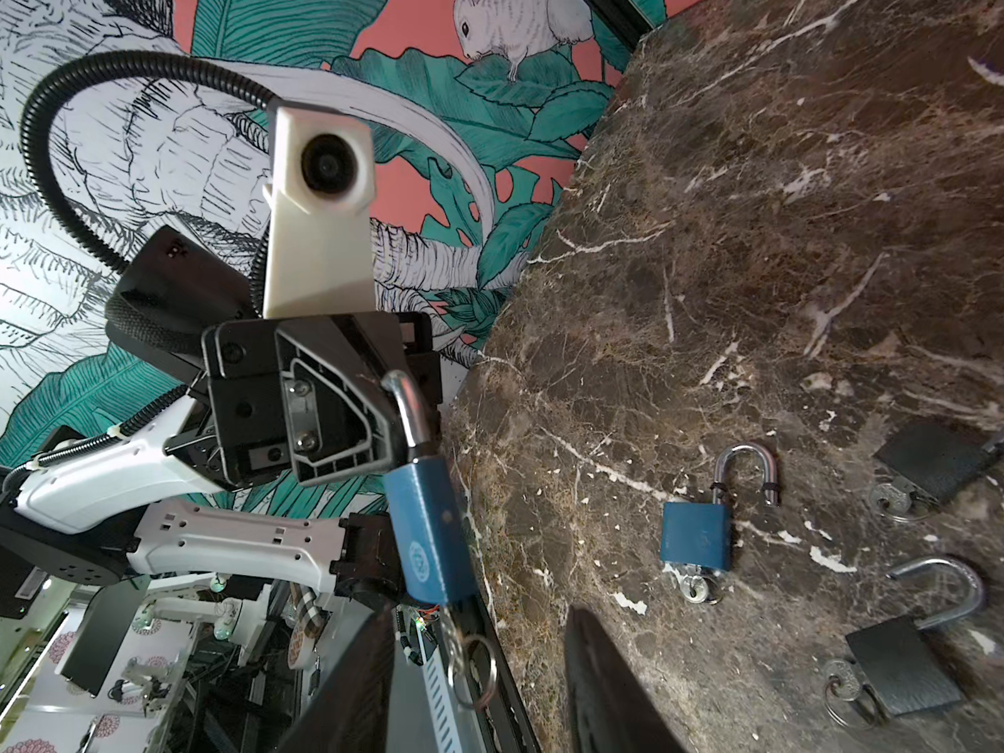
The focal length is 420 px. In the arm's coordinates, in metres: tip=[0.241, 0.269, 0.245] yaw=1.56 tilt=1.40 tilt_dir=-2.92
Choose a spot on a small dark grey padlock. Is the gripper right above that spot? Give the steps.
Small dark grey padlock: pixel (908, 681)
Spot straight below the gripper: (881, 743)
Offset right in the image ≈ 0.026 m
Offset up in the image ≈ 0.015 m
Image right, in the arm's axes = (cos(yaw), sin(yaw)) = (cos(1.56), sin(1.56)) = (0.011, 1.000)
Image up, in the arm's axes = (-sin(yaw), cos(yaw)) = (-1.000, 0.011)
Move = offset right × image right + offset up × image up = 0.026 × (0.011, 1.000) + 0.015 × (-1.000, 0.011) = (-0.015, 0.026) m
Goal = tip + move = (0.241, 0.269) + (-0.015, 0.026) = (0.226, 0.295) m
Length of the move = √((-0.015)² + 0.026²) = 0.030 m
Lined up (within 0.02 m)? 0.030 ≥ 0.02, so no
